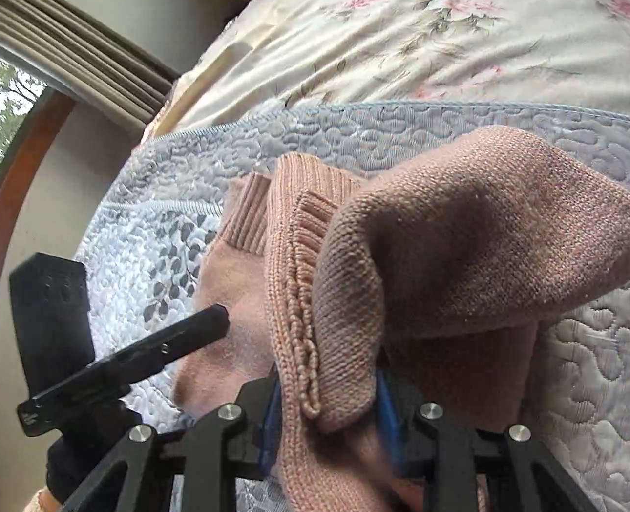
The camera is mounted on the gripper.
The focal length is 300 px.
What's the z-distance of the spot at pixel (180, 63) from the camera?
1.072 meters.
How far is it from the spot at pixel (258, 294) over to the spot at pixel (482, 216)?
Around 0.217 meters.
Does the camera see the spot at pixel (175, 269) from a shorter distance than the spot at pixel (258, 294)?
No.
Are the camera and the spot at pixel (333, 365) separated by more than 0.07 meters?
Yes.
